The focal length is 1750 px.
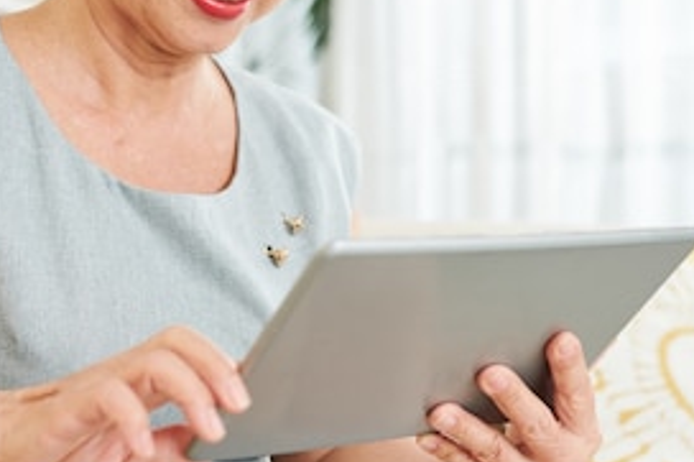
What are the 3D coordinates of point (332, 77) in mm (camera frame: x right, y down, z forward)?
(-34, -375, 4279)

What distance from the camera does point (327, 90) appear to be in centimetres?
432

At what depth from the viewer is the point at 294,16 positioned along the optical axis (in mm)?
4434

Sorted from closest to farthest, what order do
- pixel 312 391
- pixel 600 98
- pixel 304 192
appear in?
pixel 312 391, pixel 304 192, pixel 600 98

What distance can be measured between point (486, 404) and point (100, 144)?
35cm

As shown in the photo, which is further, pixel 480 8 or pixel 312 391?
pixel 480 8

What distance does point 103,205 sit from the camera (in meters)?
1.23

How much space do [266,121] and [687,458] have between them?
0.78 metres

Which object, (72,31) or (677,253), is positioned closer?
(677,253)

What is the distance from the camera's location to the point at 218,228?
1287 millimetres

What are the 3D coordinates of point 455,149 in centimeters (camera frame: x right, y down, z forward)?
(26, -19, 415)

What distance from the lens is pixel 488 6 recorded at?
4.07 m

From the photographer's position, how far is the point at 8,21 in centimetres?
131

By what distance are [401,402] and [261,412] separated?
13 centimetres

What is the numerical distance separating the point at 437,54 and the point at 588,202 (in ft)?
1.71

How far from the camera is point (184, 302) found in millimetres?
1253

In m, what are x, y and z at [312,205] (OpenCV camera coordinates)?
(-0.03, -0.02, 1.39)

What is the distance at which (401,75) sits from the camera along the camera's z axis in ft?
13.8

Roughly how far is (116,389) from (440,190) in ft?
10.8

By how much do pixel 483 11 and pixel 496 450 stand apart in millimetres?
2995

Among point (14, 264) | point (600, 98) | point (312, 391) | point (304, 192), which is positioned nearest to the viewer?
point (312, 391)

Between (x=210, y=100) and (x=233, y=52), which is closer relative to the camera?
(x=210, y=100)

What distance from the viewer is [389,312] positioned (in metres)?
0.96
